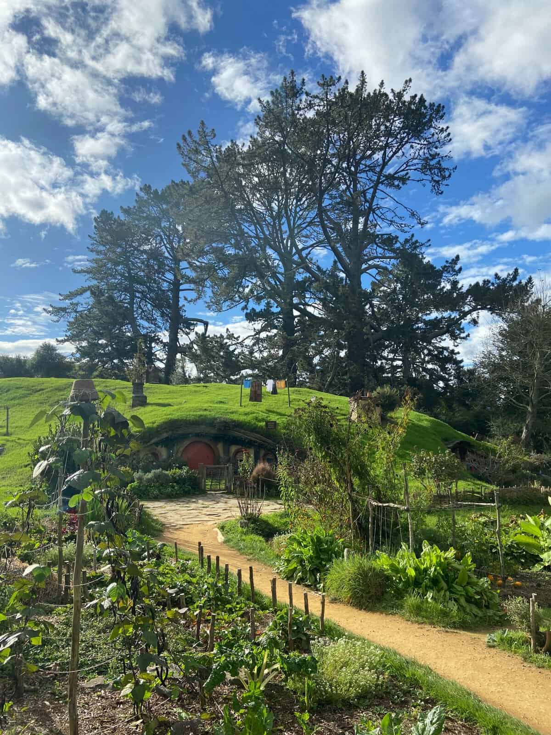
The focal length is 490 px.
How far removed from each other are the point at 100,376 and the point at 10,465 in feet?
77.1

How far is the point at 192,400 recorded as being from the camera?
2695 cm

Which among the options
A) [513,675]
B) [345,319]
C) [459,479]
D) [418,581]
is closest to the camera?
[513,675]

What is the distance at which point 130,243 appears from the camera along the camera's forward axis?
44.3m

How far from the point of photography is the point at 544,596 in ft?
23.8

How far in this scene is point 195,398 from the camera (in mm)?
28078

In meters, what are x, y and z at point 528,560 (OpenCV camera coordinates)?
(4.46, 3.41, 8.71)

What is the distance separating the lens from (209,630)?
16.1 ft

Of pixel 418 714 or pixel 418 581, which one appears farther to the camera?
pixel 418 581

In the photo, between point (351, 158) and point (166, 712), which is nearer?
point (166, 712)

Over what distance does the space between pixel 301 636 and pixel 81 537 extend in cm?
289

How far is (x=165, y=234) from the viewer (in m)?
46.0

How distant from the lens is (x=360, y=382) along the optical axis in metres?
32.3

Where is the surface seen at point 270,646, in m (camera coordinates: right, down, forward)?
(-0.04, 2.35, 4.17)

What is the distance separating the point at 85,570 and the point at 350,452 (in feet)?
15.4

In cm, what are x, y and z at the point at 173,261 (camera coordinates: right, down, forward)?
(-960, -1003, 4659)

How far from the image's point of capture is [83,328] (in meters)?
43.1

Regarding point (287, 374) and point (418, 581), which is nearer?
point (418, 581)

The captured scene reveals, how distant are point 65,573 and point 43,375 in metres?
41.7

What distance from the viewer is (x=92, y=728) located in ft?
11.0

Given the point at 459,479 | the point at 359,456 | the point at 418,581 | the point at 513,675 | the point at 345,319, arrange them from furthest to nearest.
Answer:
the point at 345,319, the point at 459,479, the point at 359,456, the point at 418,581, the point at 513,675

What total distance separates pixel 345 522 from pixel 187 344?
3861cm

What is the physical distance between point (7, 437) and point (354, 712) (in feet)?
80.0
